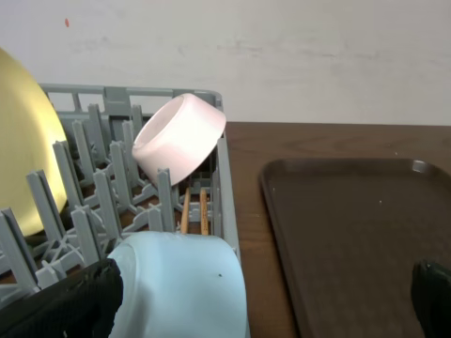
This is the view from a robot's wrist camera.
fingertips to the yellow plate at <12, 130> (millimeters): 333
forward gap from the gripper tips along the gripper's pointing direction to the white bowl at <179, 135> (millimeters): 226
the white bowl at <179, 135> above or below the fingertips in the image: above
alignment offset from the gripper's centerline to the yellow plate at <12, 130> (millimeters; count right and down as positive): [-252, 25]
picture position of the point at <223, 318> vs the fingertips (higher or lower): lower
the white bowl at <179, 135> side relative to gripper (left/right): left
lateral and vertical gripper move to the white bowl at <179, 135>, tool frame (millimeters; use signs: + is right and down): [-87, 34]
